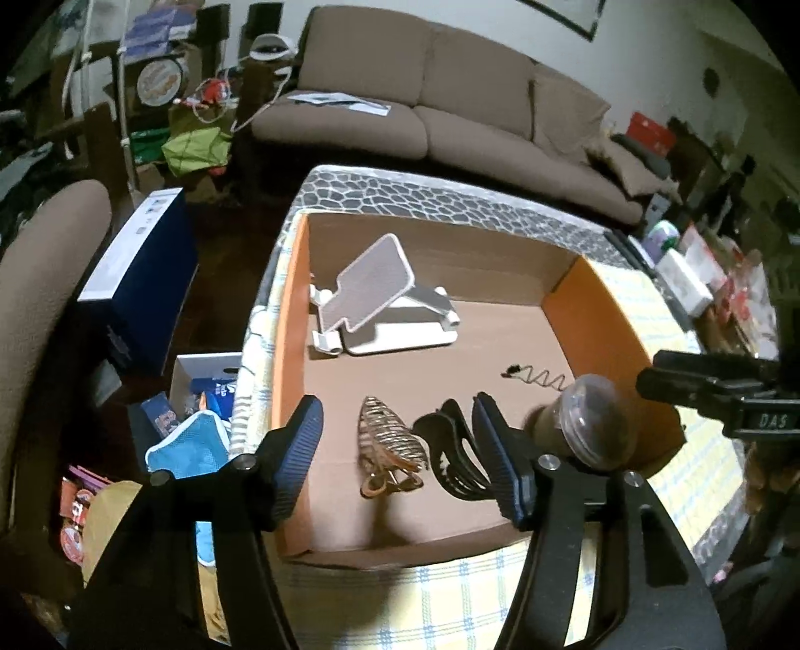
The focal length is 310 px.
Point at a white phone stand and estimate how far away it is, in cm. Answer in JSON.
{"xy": [379, 295], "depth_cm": 23.0}
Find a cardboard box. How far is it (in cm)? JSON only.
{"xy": [288, 309], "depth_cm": 16.7}
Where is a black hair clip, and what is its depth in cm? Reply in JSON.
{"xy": [448, 445], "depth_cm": 21.1}
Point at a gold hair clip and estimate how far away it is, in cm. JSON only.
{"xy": [391, 445], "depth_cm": 19.6}
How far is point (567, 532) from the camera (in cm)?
4.8
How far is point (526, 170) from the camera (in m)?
1.02
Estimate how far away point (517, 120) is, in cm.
130.7
